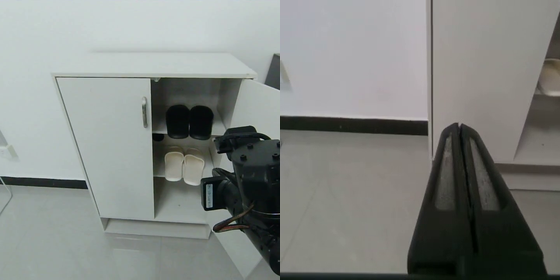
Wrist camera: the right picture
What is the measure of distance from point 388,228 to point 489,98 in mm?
529

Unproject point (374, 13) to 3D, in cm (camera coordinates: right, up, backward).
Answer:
(-14.8, 41.3, -84.2)

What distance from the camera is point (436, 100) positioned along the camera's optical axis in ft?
2.255

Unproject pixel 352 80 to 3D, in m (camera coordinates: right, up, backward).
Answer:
(-0.264, 0.234, -1.021)

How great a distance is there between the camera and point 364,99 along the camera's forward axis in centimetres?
107.5

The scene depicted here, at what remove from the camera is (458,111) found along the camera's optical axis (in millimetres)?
708

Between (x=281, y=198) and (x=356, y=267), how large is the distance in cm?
40.5

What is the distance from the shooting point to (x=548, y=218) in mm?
851

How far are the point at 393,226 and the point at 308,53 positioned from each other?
0.693 metres

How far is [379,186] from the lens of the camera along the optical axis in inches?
38.23

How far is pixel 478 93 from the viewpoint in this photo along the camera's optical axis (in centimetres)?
66.4

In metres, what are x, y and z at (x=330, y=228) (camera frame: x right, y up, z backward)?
(-0.298, -0.294, -0.857)

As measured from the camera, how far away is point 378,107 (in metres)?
1.096

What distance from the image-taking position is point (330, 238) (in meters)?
0.831

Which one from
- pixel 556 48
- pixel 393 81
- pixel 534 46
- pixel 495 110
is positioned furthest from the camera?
pixel 393 81

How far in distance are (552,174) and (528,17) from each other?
647 mm

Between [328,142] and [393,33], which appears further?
[328,142]

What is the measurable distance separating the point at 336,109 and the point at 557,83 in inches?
34.10

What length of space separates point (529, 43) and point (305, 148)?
96.4 centimetres

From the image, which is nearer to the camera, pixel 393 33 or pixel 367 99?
pixel 393 33

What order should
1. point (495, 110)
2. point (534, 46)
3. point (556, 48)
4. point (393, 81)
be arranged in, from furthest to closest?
point (393, 81) > point (556, 48) > point (495, 110) > point (534, 46)

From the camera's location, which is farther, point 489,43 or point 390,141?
point 390,141

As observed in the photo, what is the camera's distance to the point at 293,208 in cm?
91.6
